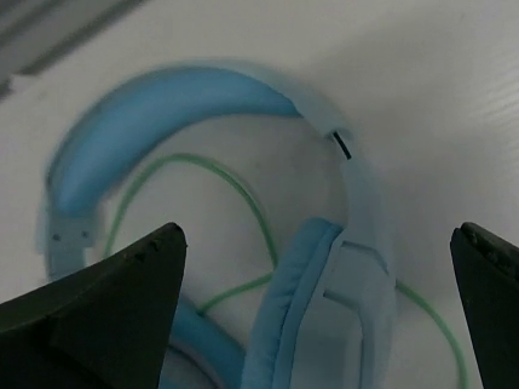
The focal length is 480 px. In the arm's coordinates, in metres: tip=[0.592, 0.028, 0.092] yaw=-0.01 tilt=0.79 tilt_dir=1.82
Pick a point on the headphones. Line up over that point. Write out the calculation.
Headphones: at (303, 385)
Spot straight below the gripper: (371, 184)
Gap right in the image ≈ -0.013 m
Gap up in the image ≈ -0.066 m
Image right, in the arm's axes = (cos(yaw), sin(yaw)) = (cos(-0.01), sin(-0.01)) = (1.000, -0.010)
Image up, in the arm's axes = (-sin(yaw), cos(yaw)) = (0.010, 1.000)
Move = gap right × image right + gap up × image up = -0.013 × (1.000, -0.010) + (-0.066) × (0.010, 1.000) = (-0.014, -0.066) m
New position = tip + move = (0.592, 0.028) + (-0.014, -0.066) = (0.578, -0.038) m
Length of the move = √((-0.014)² + (-0.066)²) = 0.067 m
Lined up before moving (within 0.02 m)? 0.067 ≥ 0.02, so no
